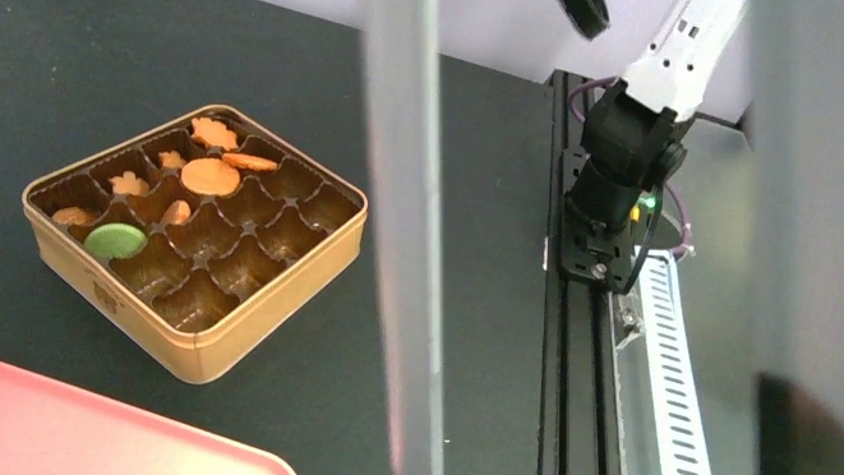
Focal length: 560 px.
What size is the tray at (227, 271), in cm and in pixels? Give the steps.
Real size ≈ 19.2 cm
Edge pixels: (107, 316), (271, 133)
Size in pixels = √((271 - 107)² + (316 - 133)²) = 246 px
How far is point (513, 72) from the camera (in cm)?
82.7
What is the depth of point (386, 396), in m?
0.386
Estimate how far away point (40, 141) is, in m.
0.488
